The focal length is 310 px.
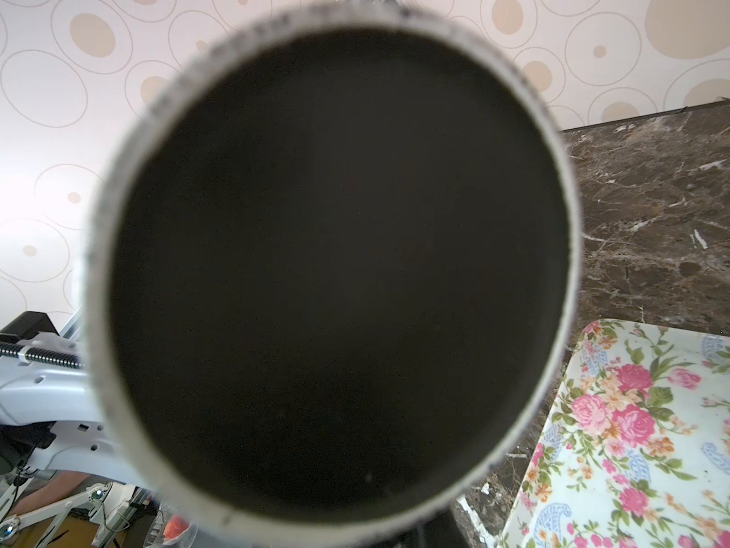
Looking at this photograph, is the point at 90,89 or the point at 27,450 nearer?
the point at 27,450

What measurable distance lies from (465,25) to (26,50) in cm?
72.7

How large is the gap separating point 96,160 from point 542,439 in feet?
2.508

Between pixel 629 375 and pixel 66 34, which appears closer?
pixel 629 375

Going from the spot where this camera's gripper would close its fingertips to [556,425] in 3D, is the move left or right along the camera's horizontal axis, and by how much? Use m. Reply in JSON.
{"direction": "right", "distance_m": 0.184}

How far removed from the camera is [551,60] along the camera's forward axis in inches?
19.96

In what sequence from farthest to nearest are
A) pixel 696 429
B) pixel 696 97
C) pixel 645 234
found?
pixel 696 97 > pixel 645 234 > pixel 696 429

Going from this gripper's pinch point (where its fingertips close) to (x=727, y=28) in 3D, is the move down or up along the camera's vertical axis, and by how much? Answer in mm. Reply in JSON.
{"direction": "up", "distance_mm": 316}

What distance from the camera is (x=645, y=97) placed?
1.464ft

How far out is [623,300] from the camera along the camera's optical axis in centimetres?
31.8

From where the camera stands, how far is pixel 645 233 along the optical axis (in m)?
0.342

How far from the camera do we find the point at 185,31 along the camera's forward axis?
0.549 metres

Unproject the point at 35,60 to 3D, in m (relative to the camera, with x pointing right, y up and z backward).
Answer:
(-0.516, 0.315, -0.496)

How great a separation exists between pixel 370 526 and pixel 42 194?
0.744m

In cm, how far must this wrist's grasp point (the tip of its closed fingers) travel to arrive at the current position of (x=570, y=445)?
28.2

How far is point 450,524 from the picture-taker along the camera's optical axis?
2.36 inches

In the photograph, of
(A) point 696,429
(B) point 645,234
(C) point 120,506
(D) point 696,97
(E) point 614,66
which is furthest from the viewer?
(C) point 120,506

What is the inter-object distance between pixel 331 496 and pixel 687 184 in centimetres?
48.6

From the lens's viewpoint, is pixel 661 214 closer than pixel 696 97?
Yes

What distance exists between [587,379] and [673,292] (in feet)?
0.375

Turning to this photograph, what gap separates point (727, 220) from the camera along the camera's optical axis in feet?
0.949

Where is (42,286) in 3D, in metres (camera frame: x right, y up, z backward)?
(-0.572, -0.021, -0.562)

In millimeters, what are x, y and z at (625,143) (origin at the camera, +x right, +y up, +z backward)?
(384, 180, -435)

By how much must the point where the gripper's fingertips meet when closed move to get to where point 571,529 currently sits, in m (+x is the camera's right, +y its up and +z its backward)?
(0.168, -0.147, -0.152)

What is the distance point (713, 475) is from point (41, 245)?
35.22 inches

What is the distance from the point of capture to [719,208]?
300mm

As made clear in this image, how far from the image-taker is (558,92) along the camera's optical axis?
0.538 metres
